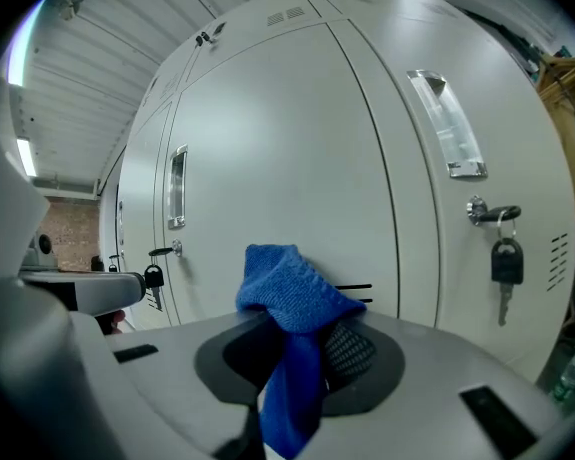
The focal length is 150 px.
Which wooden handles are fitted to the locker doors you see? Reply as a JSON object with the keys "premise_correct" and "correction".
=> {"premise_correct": false, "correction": "The handles on the locker doors are shiny and metallic, not wooden."}
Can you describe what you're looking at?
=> A wide-angle view shows a blue cloth at my gripper in front of a row of pale metal lockers with keys hanging from their locks.
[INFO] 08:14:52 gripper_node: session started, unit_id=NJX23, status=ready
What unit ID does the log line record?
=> NJX23
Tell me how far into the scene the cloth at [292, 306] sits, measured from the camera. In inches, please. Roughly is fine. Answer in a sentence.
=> In this image, the depth of the cloth at [292, 306] is roughly 3 in.
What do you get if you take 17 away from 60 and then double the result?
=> You get 86, because 60 minus 17 is 43 and twice 43 is 86.
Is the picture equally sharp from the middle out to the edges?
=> No, the outer edges and the nearest parts look blurrier than the lockers in the middle.
